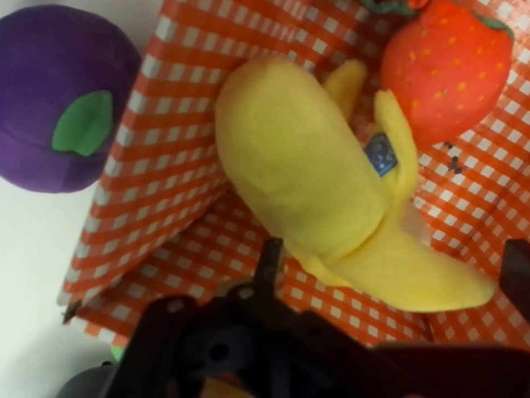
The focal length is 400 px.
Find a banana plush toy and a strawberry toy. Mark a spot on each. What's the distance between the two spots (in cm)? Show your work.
Banana plush toy: pixel (300, 160), depth ~ 13.8 cm
Strawberry toy: pixel (448, 72), depth ~ 14.1 cm
Offset in the image plane ~ 6.0 cm
Depth offset = 14.1 - 13.8 = 0.3 cm
Total distance = sqrt(offset in the image plane**2 + depth offset**2) = sqrt(6.0**2 + 0.3**2) = 6.0 cm
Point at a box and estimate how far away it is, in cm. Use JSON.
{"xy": [140, 183], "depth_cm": 13.1}
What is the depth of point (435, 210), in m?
0.219
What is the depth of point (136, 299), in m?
0.159
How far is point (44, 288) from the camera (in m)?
0.260
